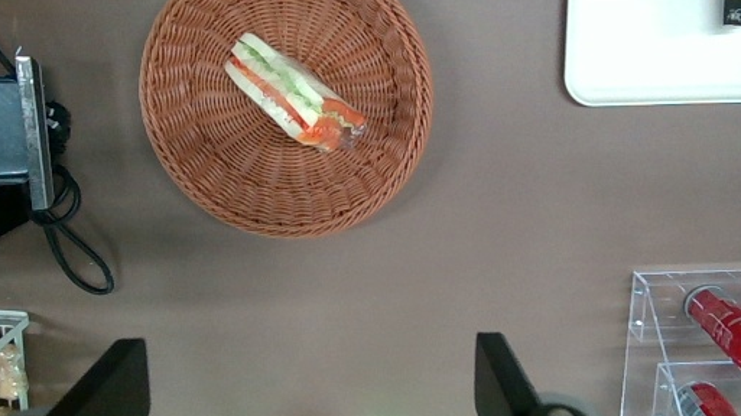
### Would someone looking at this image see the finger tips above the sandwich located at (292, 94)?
no

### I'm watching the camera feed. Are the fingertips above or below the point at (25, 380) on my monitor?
above

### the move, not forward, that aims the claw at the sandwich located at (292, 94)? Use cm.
left 7.4, then up 5.0

